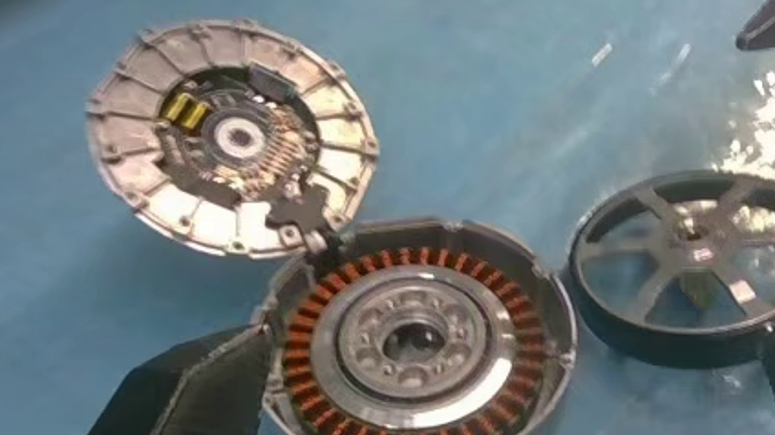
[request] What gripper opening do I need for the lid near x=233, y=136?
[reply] 9 cm.
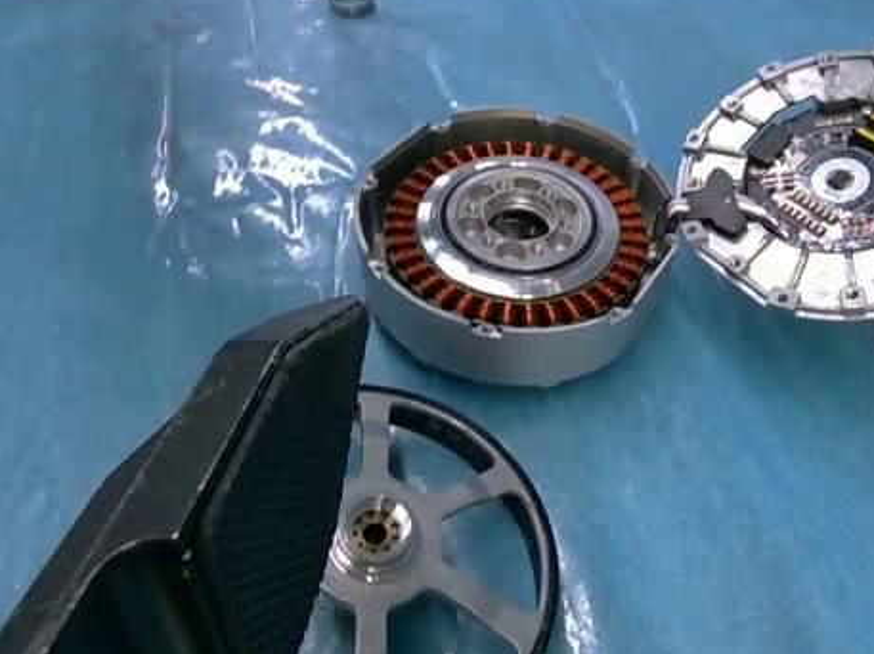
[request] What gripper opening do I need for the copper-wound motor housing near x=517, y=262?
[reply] 9 cm.
